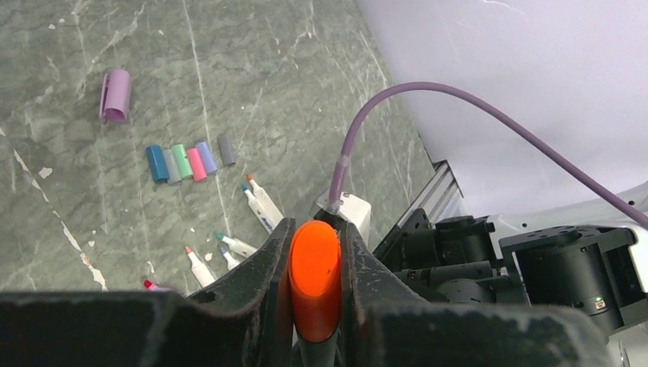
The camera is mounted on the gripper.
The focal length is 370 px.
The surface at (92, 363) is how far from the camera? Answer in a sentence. The surface at (92, 363) is at a depth of 3 cm.
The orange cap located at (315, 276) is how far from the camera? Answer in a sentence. The orange cap located at (315, 276) is at a depth of 10 cm.
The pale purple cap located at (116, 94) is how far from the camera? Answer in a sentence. The pale purple cap located at (116, 94) is at a depth of 31 cm.
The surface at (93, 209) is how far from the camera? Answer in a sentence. The surface at (93, 209) is at a depth of 29 cm.
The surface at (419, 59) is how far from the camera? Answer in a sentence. The surface at (419, 59) is at a depth of 74 cm.
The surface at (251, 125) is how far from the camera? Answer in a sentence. The surface at (251, 125) is at a depth of 43 cm.
